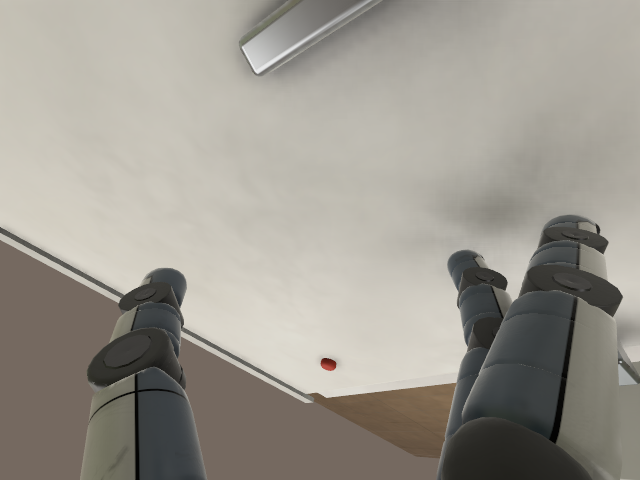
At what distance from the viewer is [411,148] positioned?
12.0 centimetres

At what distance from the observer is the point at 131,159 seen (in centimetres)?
16.8

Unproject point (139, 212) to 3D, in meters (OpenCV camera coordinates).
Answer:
(-0.139, -0.021, 0.202)

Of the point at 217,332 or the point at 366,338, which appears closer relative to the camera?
the point at 366,338

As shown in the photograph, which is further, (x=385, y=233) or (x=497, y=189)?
(x=385, y=233)

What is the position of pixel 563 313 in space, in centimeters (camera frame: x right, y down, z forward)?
(5.0, 1.5, 5.4)

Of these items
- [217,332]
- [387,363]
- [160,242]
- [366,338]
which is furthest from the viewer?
[217,332]

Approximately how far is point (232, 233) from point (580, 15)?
192 millimetres

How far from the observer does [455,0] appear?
0.280 ft

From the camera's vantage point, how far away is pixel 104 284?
0.312 meters

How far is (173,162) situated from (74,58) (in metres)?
0.062

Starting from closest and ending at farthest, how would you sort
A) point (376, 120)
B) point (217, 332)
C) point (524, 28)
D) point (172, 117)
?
point (524, 28), point (376, 120), point (172, 117), point (217, 332)

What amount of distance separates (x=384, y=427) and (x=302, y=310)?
4.035 m

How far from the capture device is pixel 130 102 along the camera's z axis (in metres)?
0.140

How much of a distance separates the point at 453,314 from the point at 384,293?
0.168 feet

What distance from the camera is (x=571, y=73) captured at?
0.090 meters

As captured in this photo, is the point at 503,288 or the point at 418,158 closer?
the point at 503,288

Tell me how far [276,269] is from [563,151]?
17.7cm

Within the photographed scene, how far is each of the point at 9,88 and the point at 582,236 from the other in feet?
0.948

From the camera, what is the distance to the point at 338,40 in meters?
0.100

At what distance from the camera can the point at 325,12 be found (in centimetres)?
8.5

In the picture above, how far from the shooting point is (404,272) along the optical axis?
0.174 meters

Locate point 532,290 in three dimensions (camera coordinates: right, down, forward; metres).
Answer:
(0.053, 0.013, 0.065)
